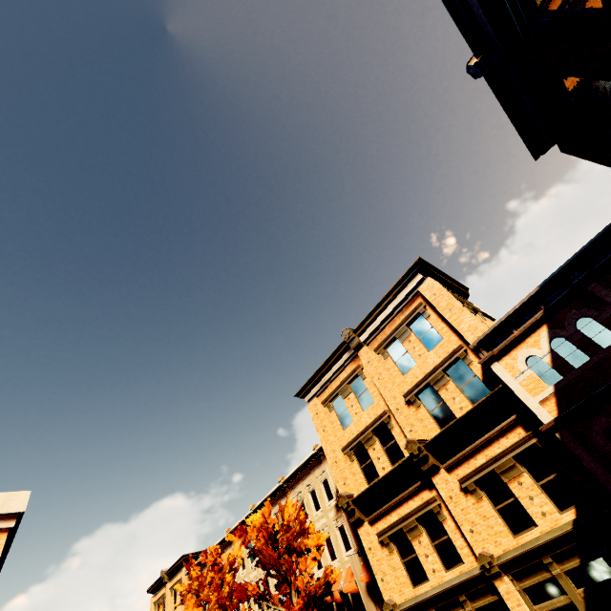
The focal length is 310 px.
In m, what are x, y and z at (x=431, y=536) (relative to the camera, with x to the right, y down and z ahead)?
(5.20, 9.55, 12.66)

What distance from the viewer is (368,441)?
1585 cm

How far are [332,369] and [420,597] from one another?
34.7 feet

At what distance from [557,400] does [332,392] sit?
10.9 m

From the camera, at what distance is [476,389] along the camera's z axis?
1277cm

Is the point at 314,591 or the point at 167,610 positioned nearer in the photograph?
the point at 314,591

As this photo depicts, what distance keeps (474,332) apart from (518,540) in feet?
24.2

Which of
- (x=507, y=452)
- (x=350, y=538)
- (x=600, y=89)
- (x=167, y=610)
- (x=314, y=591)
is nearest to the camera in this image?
(x=600, y=89)

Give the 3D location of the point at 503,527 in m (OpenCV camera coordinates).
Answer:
(7.02, 7.86, 10.82)

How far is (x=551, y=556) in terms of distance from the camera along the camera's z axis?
962cm

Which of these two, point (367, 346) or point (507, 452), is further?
point (367, 346)

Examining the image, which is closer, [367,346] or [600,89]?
[600,89]

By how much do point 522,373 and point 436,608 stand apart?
9.51 meters

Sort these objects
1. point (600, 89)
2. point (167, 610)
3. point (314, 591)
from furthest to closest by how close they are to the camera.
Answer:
point (167, 610) → point (314, 591) → point (600, 89)

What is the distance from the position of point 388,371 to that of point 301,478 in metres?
14.1

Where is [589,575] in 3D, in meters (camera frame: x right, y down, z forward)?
(8.35, 7.93, 8.98)

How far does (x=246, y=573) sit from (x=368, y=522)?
63.0 feet

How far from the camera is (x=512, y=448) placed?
1106 cm

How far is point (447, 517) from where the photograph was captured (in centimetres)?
1227

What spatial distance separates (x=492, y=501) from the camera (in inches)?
448

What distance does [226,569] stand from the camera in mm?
20734

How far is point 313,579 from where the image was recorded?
1494 centimetres

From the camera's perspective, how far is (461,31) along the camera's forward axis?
969 centimetres
